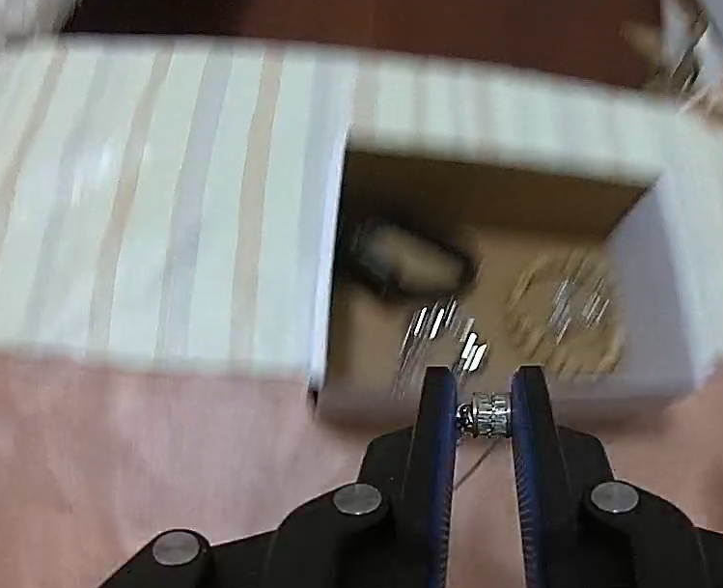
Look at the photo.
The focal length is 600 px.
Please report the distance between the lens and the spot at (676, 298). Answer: 267 mm from the camera.
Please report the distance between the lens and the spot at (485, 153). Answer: 292 mm from the camera.
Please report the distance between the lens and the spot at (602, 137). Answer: 390 mm from the camera.
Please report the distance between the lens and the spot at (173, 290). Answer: 319 mm from the camera.
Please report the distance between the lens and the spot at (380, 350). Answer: 316 mm from the camera.
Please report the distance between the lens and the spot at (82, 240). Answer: 323 mm from the camera.
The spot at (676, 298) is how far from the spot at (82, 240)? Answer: 330 mm
